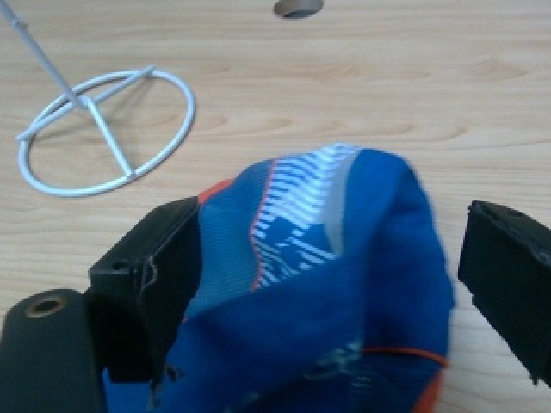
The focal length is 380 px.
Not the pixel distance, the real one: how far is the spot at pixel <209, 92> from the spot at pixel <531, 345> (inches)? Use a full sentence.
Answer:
A string stretched from the spot at pixel <209, 92> to the spot at pixel <531, 345> would measure 11.3 inches.
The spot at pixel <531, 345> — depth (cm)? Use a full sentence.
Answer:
From the viewpoint of this photo, the spot at pixel <531, 345> is 7.1 centimeters away.
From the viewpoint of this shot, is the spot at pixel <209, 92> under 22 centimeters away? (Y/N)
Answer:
N
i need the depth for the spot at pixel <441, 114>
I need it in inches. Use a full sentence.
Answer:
From where the picture was taken, the spot at pixel <441, 114> is about 10.0 inches away.
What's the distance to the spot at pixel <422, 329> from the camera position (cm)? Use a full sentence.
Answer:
The camera sees the spot at pixel <422, 329> at a depth of 13.0 centimeters.
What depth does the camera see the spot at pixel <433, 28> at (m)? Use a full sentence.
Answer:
In camera coordinates, the spot at pixel <433, 28> has a depth of 0.310 meters.
